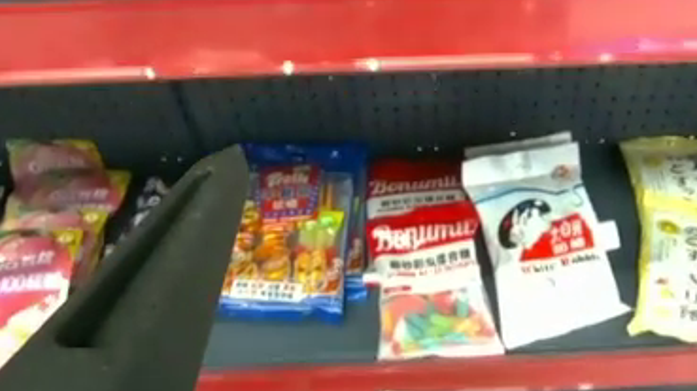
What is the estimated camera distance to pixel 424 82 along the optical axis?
0.743 metres

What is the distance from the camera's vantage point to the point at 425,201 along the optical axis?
0.729 meters

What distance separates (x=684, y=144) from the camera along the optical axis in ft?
2.457

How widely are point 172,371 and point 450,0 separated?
0.265 m

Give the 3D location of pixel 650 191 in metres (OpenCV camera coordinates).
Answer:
(0.361, -0.004, 0.706)

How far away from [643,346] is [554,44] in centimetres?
41.4

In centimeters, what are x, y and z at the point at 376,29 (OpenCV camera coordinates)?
(1.6, -8.6, 32.4)

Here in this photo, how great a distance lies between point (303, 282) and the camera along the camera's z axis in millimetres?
669

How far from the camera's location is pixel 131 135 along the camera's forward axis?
32.37 inches

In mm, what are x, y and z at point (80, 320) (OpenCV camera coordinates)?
(-34, 16, 86)

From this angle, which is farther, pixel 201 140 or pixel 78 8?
pixel 201 140

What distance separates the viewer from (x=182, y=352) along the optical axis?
3.81 inches

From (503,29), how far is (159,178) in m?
0.600

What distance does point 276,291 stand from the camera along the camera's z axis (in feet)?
2.185

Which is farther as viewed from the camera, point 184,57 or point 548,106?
point 548,106

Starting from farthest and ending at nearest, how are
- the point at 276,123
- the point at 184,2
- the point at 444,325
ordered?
1. the point at 276,123
2. the point at 444,325
3. the point at 184,2

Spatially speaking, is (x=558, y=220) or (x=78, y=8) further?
(x=558, y=220)

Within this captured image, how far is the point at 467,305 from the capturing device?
2.083 feet

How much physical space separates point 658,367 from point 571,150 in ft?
0.840

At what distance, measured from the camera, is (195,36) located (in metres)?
0.337

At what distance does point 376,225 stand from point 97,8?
0.410 metres

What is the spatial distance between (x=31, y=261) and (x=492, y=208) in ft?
1.656

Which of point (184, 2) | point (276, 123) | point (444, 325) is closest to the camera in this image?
point (184, 2)
